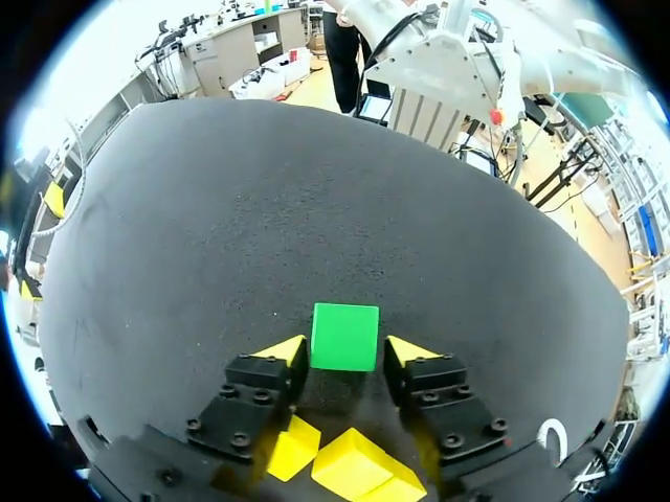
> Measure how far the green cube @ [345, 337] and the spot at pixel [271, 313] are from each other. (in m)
0.055 m
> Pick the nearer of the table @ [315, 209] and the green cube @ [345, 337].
the green cube
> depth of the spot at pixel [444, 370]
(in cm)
6.9 cm
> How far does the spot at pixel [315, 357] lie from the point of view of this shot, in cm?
9.2 cm
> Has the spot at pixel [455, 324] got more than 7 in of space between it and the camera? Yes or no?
no
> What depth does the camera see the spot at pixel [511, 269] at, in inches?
5.5 in
